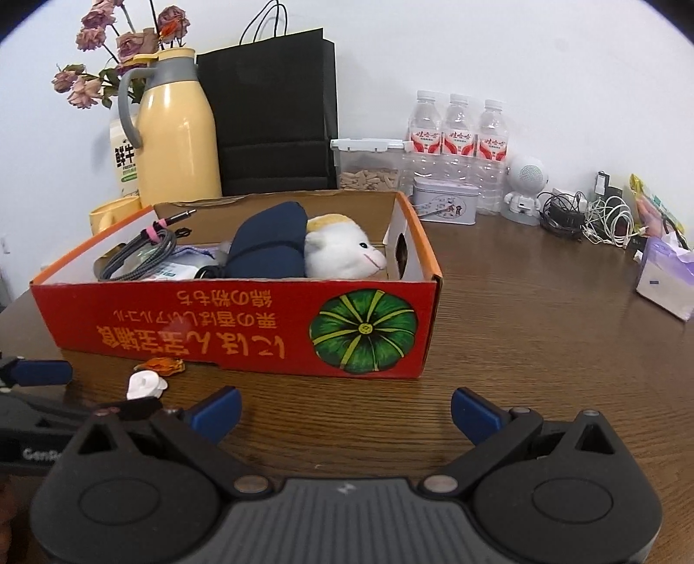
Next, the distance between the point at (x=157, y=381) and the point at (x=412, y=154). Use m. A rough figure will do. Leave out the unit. 0.50
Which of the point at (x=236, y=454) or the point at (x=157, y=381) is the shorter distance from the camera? point at (x=236, y=454)
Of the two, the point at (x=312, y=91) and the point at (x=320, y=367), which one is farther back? point at (x=312, y=91)
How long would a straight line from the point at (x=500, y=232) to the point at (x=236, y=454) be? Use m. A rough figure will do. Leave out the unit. 0.48
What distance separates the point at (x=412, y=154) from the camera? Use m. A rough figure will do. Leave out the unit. 0.49
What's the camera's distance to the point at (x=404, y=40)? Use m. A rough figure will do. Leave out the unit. 0.43
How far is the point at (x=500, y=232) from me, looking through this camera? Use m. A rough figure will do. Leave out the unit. 0.47
